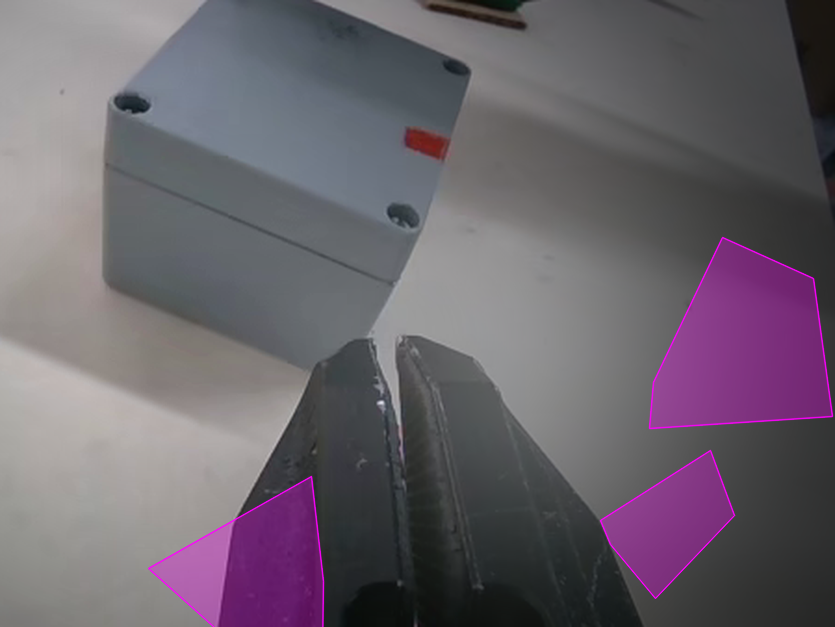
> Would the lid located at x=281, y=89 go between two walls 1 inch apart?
No.
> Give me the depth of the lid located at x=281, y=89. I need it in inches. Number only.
6.7
